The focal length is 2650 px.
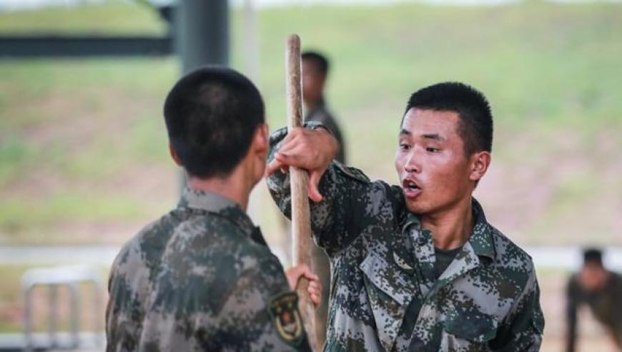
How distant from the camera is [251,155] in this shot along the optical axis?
17.0 ft

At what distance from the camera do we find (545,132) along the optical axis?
3675 centimetres

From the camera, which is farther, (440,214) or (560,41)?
(560,41)

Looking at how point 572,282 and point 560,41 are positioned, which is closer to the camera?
point 572,282

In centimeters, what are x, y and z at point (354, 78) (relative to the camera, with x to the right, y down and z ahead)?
(64, -145, 3947)

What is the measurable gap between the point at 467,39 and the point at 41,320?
15599 millimetres

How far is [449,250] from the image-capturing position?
656 cm

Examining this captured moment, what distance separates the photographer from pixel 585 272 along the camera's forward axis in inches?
700

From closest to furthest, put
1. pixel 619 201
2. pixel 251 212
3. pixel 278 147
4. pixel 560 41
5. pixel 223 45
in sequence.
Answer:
pixel 278 147 < pixel 223 45 < pixel 251 212 < pixel 619 201 < pixel 560 41

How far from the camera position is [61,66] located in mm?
42594

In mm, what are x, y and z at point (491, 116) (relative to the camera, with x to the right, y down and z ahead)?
(453, -150, 6641)

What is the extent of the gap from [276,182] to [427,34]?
34.8 meters

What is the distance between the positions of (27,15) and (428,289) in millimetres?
36318

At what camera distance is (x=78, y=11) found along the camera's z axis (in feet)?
139

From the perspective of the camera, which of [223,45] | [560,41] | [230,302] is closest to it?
[230,302]

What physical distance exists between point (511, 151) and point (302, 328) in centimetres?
3120

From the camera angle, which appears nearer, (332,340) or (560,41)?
(332,340)

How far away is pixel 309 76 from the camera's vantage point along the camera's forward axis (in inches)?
581

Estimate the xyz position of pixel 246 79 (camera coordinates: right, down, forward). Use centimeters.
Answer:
(-13, -19, 526)

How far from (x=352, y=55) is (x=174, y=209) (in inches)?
1411

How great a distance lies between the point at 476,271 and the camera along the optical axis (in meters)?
6.36

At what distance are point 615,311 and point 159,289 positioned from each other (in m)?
13.1

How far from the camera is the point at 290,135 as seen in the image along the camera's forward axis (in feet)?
19.8
